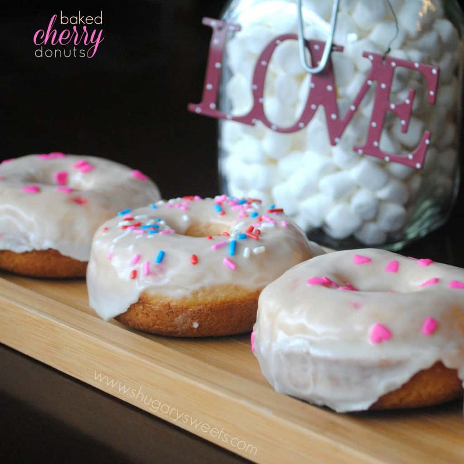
Q: How long does the glazed donut at [190, 264] measure from end to end, in cm? Tell me briefly.
A: 8.3 cm or so.
